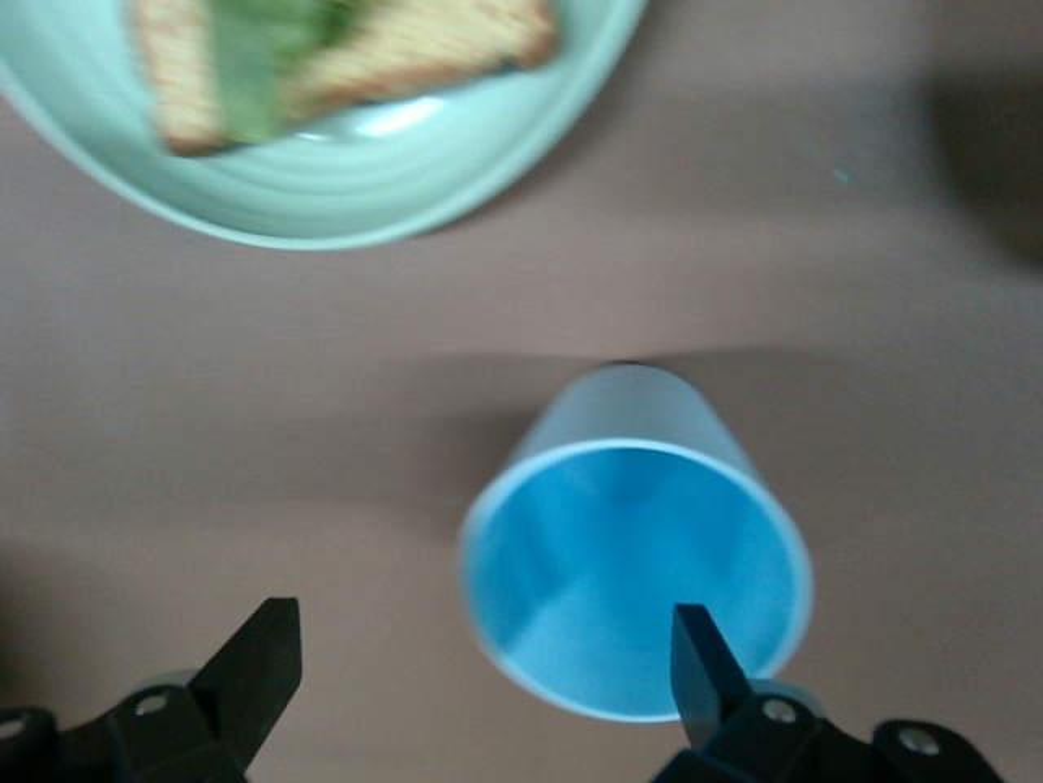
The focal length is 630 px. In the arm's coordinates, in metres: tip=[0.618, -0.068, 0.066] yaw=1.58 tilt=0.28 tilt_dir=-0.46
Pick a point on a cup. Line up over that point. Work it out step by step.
Cup: at (628, 509)
Going straight down, the gripper lands at: (523, 502)
Gap right in the image ≈ 0.038 m
Gap up in the image ≈ 0.001 m
Image right, in the arm's axes = (cos(yaw), sin(yaw)) = (cos(1.58), sin(1.58)) = (-0.009, 1.000)
Image up, in the arm's axes = (-sin(yaw), cos(yaw)) = (-1.000, -0.009)
Move = gap right * image right + gap up * image up = 0.038 * (-0.009, 1.000) + 0.001 * (-1.000, -0.009) = (-0.001, 0.038) m
Target = tip + move = (0.618, -0.068) + (-0.001, 0.038) = (0.617, -0.030) m
Distance to move = sqrt((-0.001)^2 + 0.038^2) = 0.038 m
Lined up to begin with (within 0.02 m)? 0.038 >= 0.02, so no
